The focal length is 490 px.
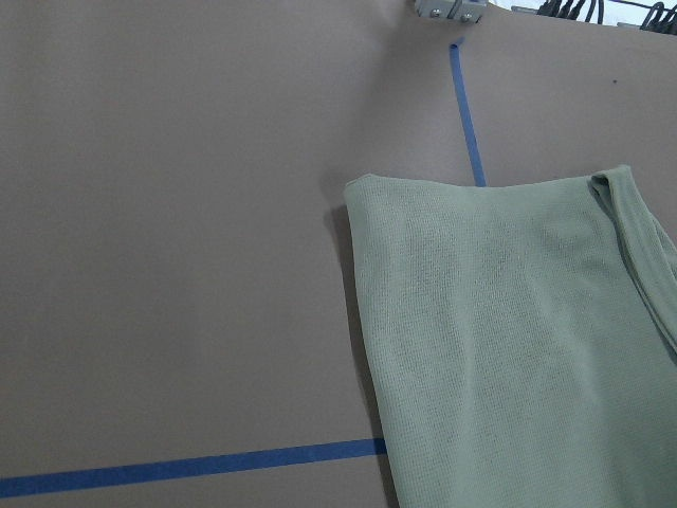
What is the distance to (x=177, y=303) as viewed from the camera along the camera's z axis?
322 mm

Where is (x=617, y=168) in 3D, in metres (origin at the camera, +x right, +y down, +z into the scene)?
(0.259, -0.082, 0.457)

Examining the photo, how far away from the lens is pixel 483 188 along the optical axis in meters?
0.419

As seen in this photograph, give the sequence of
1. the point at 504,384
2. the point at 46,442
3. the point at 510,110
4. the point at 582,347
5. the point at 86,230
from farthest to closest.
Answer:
the point at 510,110
the point at 582,347
the point at 504,384
the point at 86,230
the point at 46,442

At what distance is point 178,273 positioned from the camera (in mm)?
329

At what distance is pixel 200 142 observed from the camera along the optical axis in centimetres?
36.8

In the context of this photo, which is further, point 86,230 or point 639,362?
point 639,362

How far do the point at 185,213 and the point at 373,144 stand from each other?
0.532ft

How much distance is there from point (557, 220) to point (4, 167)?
0.425 meters

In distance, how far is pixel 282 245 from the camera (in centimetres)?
35.5

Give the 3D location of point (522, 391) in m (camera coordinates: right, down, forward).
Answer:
(0.133, 0.097, 0.357)

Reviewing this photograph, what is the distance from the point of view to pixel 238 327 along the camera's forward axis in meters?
0.326

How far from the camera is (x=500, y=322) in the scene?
1.235 feet

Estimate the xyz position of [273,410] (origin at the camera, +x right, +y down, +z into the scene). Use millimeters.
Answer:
(-42, 97, 313)

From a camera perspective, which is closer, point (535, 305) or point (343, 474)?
point (343, 474)

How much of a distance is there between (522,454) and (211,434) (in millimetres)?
210

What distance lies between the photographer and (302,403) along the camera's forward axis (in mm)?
319

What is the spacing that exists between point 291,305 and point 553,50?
388 mm

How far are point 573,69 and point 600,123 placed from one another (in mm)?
65

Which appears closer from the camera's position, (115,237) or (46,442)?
(46,442)

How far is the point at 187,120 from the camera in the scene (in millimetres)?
372

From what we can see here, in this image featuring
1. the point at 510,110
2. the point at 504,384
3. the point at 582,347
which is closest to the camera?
the point at 504,384

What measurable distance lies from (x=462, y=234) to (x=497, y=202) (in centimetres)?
4.9
